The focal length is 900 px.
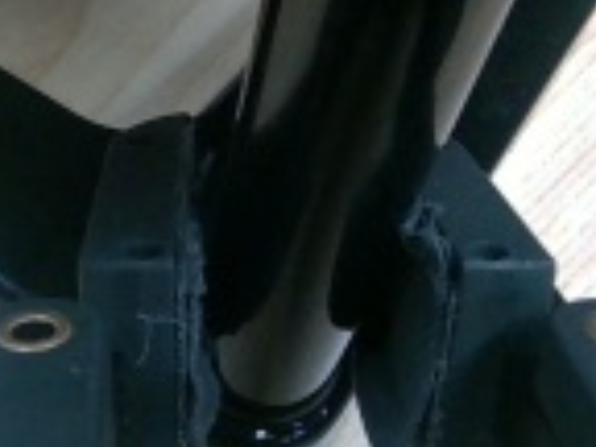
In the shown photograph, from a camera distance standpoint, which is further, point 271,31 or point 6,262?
point 6,262

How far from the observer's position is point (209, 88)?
0.147 metres

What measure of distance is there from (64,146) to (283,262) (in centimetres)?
3.6

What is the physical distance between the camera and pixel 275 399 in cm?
9.8

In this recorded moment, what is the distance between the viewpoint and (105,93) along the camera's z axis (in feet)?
0.469

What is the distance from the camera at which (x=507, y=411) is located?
8.3 centimetres

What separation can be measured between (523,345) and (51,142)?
0.059 meters

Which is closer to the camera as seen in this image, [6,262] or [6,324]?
[6,324]

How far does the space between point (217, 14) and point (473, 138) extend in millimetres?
50

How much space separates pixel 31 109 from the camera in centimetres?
10.8

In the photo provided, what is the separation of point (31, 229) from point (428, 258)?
0.045m

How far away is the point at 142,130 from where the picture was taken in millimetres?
101

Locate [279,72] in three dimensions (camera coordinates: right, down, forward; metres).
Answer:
(-0.002, -0.012, 0.073)

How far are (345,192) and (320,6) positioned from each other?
0.059 feet

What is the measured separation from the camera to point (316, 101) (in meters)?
0.072

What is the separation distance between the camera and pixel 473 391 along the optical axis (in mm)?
83

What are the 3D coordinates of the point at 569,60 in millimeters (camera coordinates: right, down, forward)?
(48, -29, 165)

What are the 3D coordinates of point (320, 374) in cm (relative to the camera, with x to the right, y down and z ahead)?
(0.2, 1.6, 9.8)

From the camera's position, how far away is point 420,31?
0.218ft
